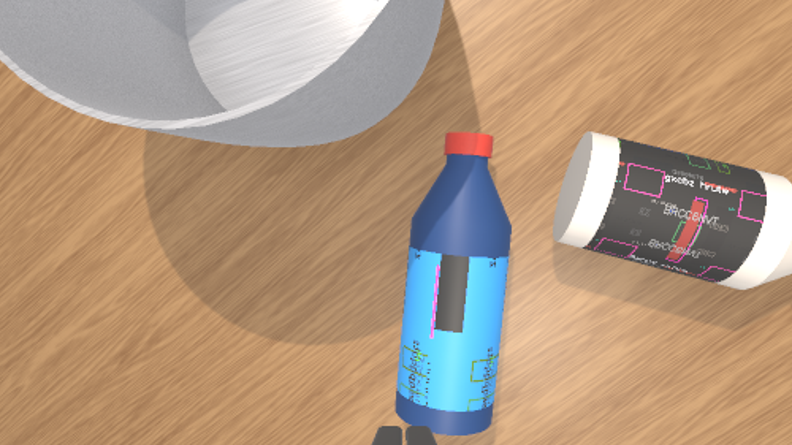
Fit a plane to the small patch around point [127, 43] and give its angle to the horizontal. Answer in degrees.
Roughly 86 deg
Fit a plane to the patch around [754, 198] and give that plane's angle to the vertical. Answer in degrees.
Roughly 64 deg
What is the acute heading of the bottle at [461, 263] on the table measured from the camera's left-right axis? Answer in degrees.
Roughly 85 deg
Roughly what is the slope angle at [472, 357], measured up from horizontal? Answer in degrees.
Roughly 28 deg
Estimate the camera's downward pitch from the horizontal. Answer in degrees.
Roughly 82 deg
